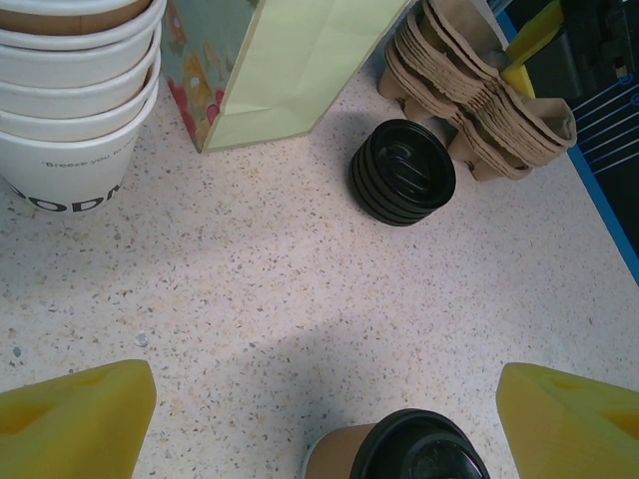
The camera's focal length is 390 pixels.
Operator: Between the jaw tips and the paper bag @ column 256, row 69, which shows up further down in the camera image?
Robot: the jaw tips
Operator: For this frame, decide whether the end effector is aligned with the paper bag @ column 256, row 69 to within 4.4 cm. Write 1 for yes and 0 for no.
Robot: 0
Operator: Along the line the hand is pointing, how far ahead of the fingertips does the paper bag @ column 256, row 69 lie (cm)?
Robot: 19.2
